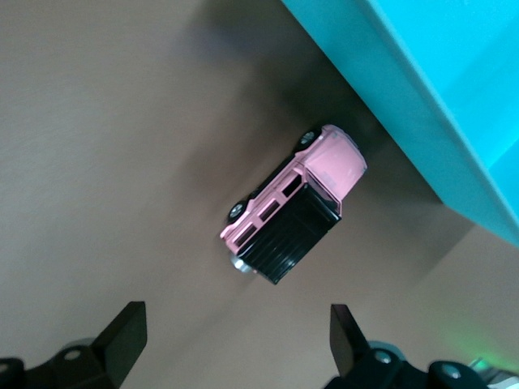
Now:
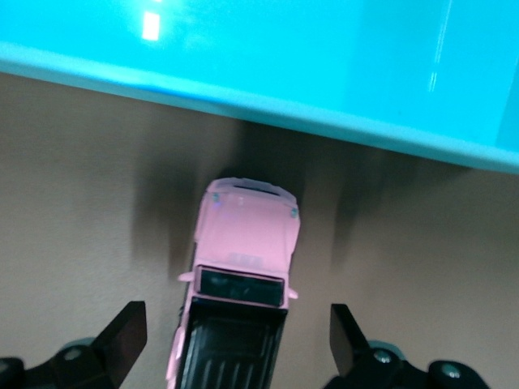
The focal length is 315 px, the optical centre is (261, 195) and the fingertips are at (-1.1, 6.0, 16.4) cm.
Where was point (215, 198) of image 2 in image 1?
[334, 136]
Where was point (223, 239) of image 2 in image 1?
[325, 161]
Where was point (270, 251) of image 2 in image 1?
[342, 182]
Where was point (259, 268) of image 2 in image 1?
[331, 189]
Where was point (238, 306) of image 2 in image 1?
[319, 203]
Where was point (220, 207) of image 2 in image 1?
[334, 142]
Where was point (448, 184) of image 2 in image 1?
[419, 204]
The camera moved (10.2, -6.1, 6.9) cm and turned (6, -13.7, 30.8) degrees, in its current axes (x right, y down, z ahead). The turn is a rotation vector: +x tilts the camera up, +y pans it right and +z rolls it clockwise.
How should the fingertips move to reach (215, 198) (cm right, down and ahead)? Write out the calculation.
Same point in image 1: (334, 136)
Lens distortion: small
Corrected for the turn = (334, 136) rotated by (-6, 13.7, -30.8) degrees = (378, 114)
Disparity in x = 378 − 215 = 163 px
Pixels from centre = 378 − 261 = 117 px
Depth = (focal length × move right − pixels from centre × move ahead) ÷ disparity = (315 × 10.2 − 117 × 6.9) ÷ 163 = (3213 − 807.3) ÷ 163 = 2405.7 ÷ 163 = 14.8 cm
Right of the camera = (x − centre x) × depth ÷ focal length = (215 − 261) × 14.8 ÷ 315 = -2.2 cm
Down from the camera = (y − centre y) × depth ÷ focal length = (198 − 195) × 14.8 ÷ 315 = 0.1 cm
Offset = (right, down, depth) − fingertips = (-2.2, 0.1, 14.8) − (-1.1, 6.0, 16.4) = (-1.1, -5.9, -1.6) cm
Would closing now pinch that exact spot? no
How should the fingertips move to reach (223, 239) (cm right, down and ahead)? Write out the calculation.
Same point in image 1: (325, 161)
Lens distortion: small
Corrected for the turn = (325, 161) rotated by (-6, 13.7, -30.8) degrees = (384, 141)
Disparity in x = 384 − 223 = 161 px
Pixels from centre = 384 − 261 = 123 px
Depth = (focal length × move right − pixels from centre × move ahead) ÷ disparity = (315 × 10.2 − 123 × 6.9) ÷ 161 = (3213 − 848.7) ÷ 161 = 2364.3 ÷ 161 = 14.7 cm
Right of the camera = (x − centre x) × depth ÷ focal length = (223 − 261) × 14.7 ÷ 315 = -1.8 cm
Down from the camera = (y − centre y) × depth ÷ focal length = (239 − 195) × 14.7 ÷ 315 = 2.1 cm
Offset = (right, down, depth) − fingertips = (-1.8, 2.1, 14.7) − (-1.1, 6.0, 16.4) = (-0.7, -3.9, -1.7) cm
Would closing now pinch that exact spot? no
